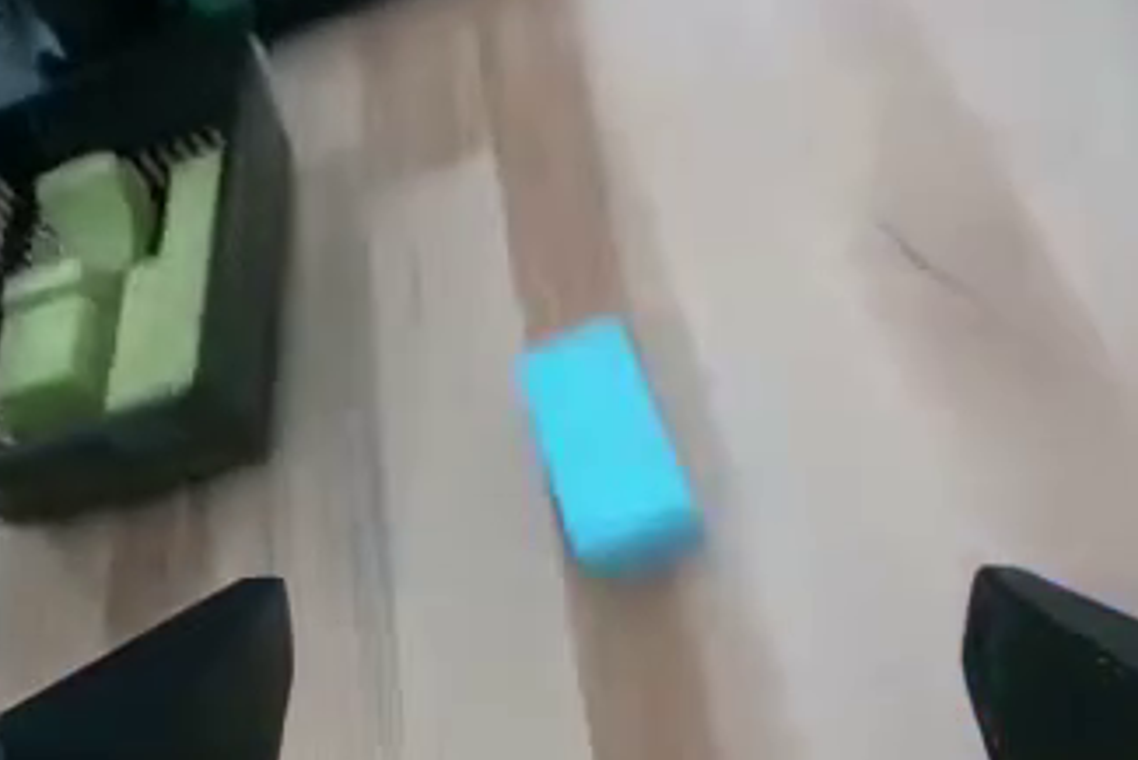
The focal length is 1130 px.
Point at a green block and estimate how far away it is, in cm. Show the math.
Location: (92, 194)
Edge pixels: (57, 234), (148, 189)
Size in the image = √((148 - 57)² + (234 - 189)²) = 102 px
Real size ≈ 3.4 cm
Depth = focal length × real size / size in the image = 1130 × 3.4 / 102 = 37.7 cm
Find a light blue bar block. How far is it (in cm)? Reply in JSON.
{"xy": [628, 509], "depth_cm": 25.5}
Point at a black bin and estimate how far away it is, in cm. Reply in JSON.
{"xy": [169, 103], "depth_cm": 38.7}
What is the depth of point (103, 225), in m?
0.375
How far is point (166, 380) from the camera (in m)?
0.311
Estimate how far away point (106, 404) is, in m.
0.322
